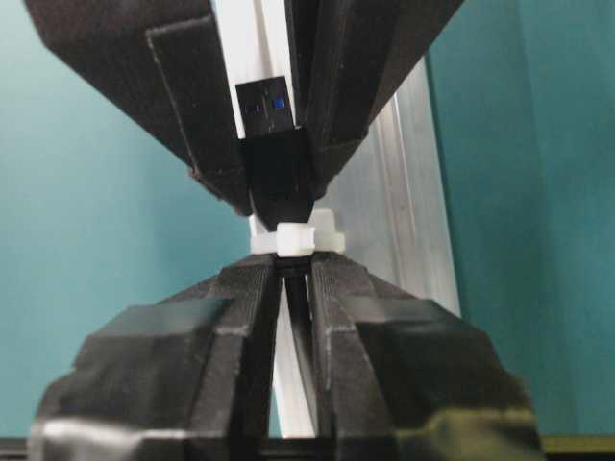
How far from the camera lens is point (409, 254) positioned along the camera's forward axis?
0.20 m

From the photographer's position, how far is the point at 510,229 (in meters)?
0.22

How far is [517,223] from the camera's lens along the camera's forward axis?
22.1 cm

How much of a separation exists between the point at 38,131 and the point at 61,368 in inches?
3.19

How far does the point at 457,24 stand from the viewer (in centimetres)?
21.8

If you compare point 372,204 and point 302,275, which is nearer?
point 302,275

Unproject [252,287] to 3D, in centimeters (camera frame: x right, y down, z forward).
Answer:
(-0.9, 0.9, 11.1)

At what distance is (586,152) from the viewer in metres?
0.22

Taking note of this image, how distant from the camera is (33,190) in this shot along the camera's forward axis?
21.1cm

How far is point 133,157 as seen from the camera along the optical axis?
213mm

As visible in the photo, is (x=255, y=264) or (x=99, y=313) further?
(x=99, y=313)

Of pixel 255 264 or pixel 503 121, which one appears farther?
pixel 503 121

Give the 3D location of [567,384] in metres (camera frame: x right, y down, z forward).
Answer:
(0.094, 0.052, 0.223)

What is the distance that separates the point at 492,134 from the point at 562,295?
0.06 metres

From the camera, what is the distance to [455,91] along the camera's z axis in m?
0.22

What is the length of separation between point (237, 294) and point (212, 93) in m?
0.03

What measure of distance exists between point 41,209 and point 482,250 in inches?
6.02

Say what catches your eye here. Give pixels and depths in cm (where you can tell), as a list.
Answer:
- silver aluminium rail [404, 201]: 20.5 cm
- thin black cable [296, 327]
